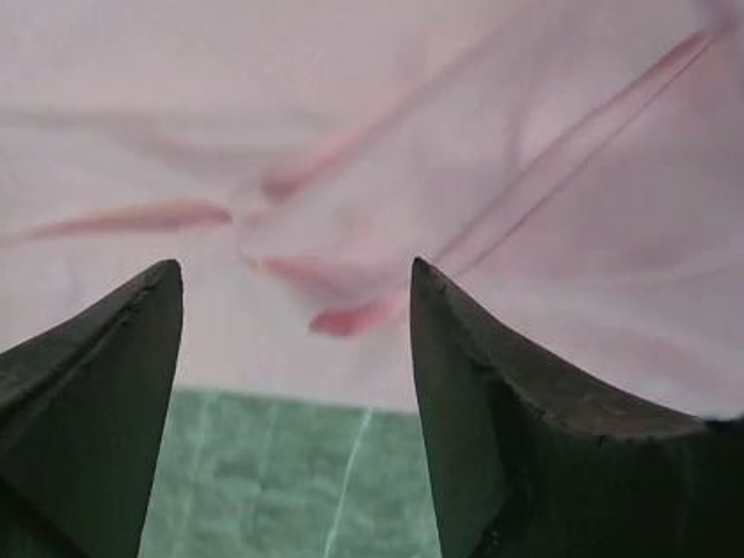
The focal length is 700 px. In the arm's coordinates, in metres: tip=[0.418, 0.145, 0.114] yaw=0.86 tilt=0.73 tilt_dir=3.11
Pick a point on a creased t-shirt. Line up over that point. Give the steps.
Creased t-shirt: at (269, 34)
Spot straight below the gripper: (452, 159)
Error right in the image ≈ -0.070 m
Error up in the image ≈ 0.037 m
Image right, in the arm's axes = (cos(yaw), sin(yaw)) = (cos(0.86), sin(0.86)) = (0.652, 0.758)
Image up, in the arm's axes = (-sin(yaw), cos(yaw)) = (-0.758, 0.652)
Move = error right × image right + error up × image up = -0.070 × (0.652, 0.758) + 0.037 × (-0.758, 0.652) = (-0.074, -0.029) m
Goal = tip + move = (0.418, 0.145) + (-0.074, -0.029) = (0.344, 0.116) m
Distance to move = √((-0.074)² + (-0.029)²) = 0.079 m
Lined up before the move (within 0.02 m)? 0.079 ≥ 0.02, so no
